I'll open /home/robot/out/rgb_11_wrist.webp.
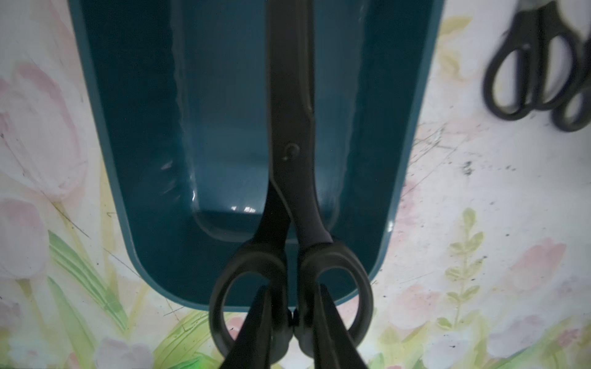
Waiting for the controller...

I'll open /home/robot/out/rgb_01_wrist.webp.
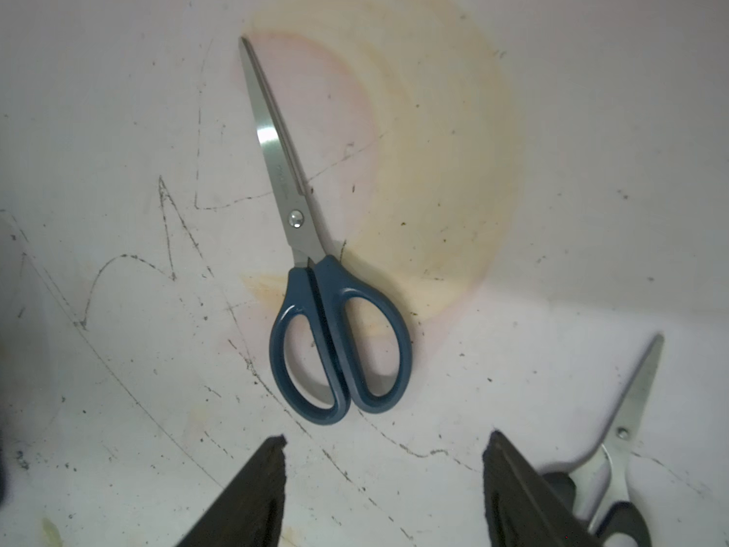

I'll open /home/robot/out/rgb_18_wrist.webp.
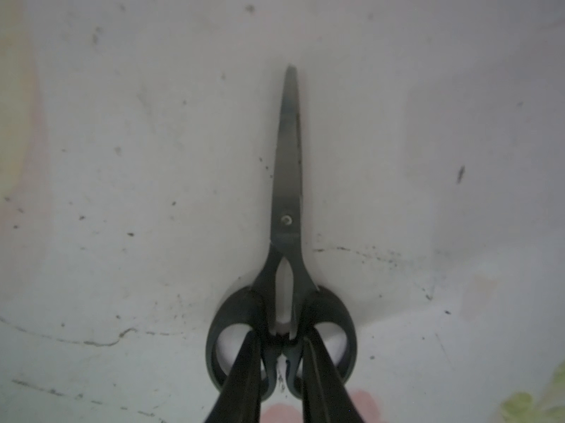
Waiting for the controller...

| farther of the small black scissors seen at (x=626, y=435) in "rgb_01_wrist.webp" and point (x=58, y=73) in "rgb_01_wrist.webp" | point (x=58, y=73) in "rgb_01_wrist.webp" |
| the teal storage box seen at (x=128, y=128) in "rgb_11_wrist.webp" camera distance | 12.2 cm |
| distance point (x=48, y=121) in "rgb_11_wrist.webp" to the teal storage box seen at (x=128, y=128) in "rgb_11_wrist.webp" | 11.2 cm |
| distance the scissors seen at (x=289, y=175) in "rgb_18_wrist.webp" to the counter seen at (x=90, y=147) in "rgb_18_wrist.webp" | 5.8 cm |
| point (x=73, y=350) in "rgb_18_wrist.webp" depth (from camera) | 9.3 cm |
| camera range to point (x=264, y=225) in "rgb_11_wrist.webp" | 9.2 cm |
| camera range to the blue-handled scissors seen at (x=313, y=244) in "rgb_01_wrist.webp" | 15.0 cm |
